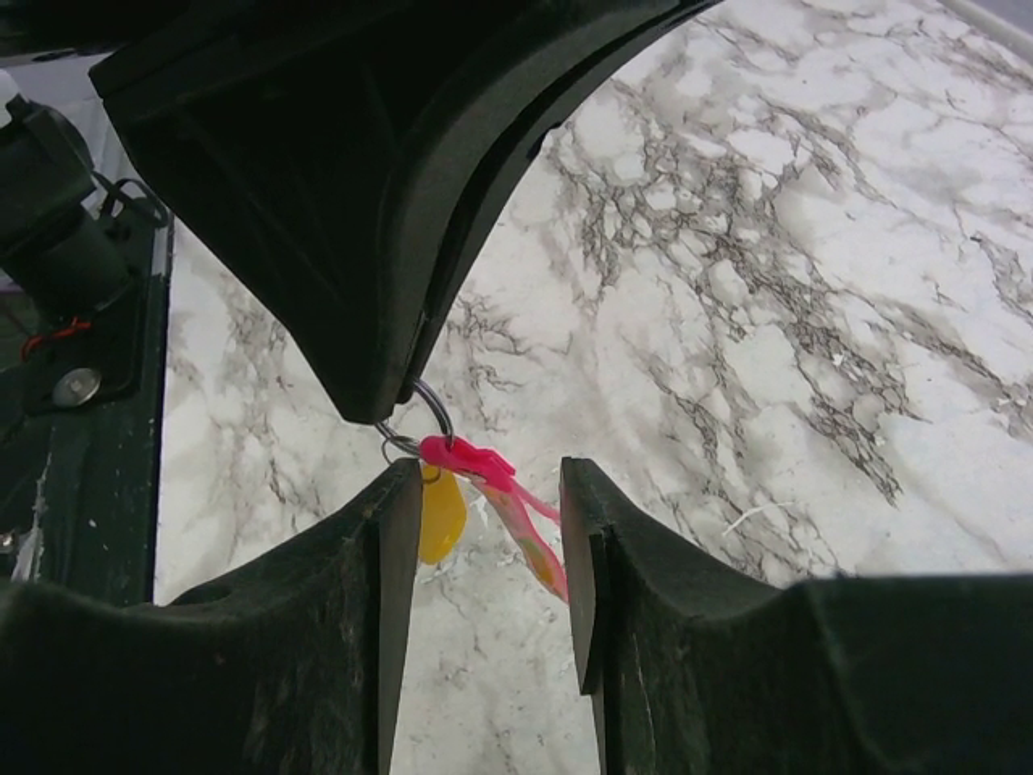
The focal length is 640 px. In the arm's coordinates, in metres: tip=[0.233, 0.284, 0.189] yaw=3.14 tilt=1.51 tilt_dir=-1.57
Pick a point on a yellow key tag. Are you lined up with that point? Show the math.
Yellow key tag: pixel (443, 525)
Where the gripper would land, going straight down: (490, 468)
Error right in the image ≈ -0.018 m
Error up in the image ≈ 0.005 m (measured in the arm's xy plane; from this camera angle, the point appears below the landing spot)
Image right, in the arm's axes = (cos(yaw), sin(yaw)) = (cos(3.14), sin(3.14)) = (-1.000, 0.002)
Image up, in the arm's axes = (-sin(yaw), cos(yaw)) = (-0.002, -1.000)
Move = error right × image right + error up × image up = -0.018 × (-1.000, 0.002) + 0.005 × (-0.002, -1.000) = (0.018, -0.005) m
Target = tip + move = (0.233, 0.284) + (0.018, -0.005) = (0.251, 0.279) m
Distance to move = √(0.018² + (-0.005)²) = 0.019 m
Lined up (within 0.02 m)? 0.019 < 0.02, so yes
